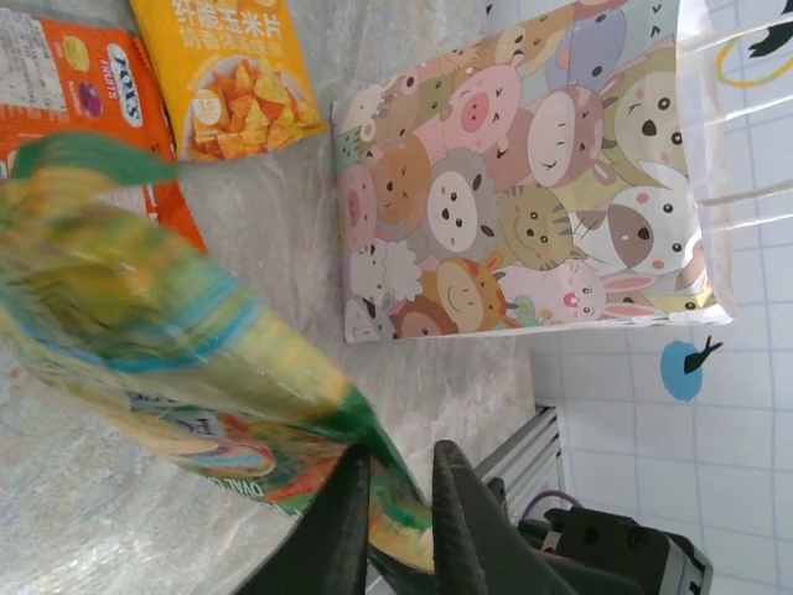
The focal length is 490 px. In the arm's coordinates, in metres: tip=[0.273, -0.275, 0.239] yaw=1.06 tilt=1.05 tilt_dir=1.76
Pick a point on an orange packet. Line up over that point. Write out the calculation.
Orange packet: at (76, 77)
Where the gripper would land: (20, 402)
Offset right in the image: about 0.004 m
Offset up in the image: about 0.160 m
Image right, in the arm's axes = (cos(yaw), sin(yaw)) = (cos(1.06), sin(1.06)) = (0.489, 0.872)
Image up, in the arm's axes = (-sin(yaw), cos(yaw)) = (-0.872, 0.489)
Move = offset right * image right + offset up * image up = 0.004 * (0.489, 0.872) + 0.160 * (-0.872, 0.489) = (-0.138, 0.082) m
Target = tip + move = (0.273, -0.275) + (-0.138, 0.082) = (0.135, -0.193) m
Length of the move = sqrt((-0.138)^2 + 0.082^2) = 0.161 m
Lined up already (within 0.02 m)? 0.161 >= 0.02, so no
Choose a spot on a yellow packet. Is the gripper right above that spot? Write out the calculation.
Yellow packet: at (227, 56)
Where the gripper would land: (20, 402)
Offset right in the image: about 0.087 m
Offset up in the image: about 0.214 m
Image right, in the arm's axes = (cos(yaw), sin(yaw)) = (cos(1.06), sin(1.06)) = (0.489, 0.872)
Image up, in the arm's axes = (-sin(yaw), cos(yaw)) = (-0.872, 0.489)
Move = offset right * image right + offset up * image up = 0.087 * (0.489, 0.872) + 0.214 * (-0.872, 0.489) = (-0.144, 0.181) m
Target = tip + move = (0.273, -0.275) + (-0.144, 0.181) = (0.129, -0.094) m
Length of the move = sqrt((-0.144)^2 + 0.181^2) = 0.231 m
Lined up (within 0.02 m)? 0.231 >= 0.02, so no
